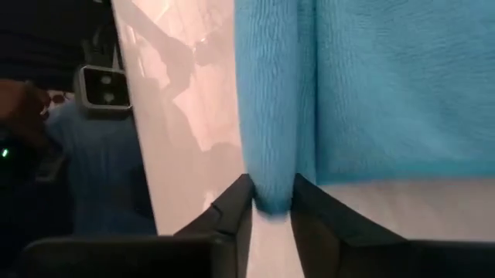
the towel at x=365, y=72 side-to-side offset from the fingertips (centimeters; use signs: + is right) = 4.2
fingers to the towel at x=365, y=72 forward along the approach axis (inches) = 0.8
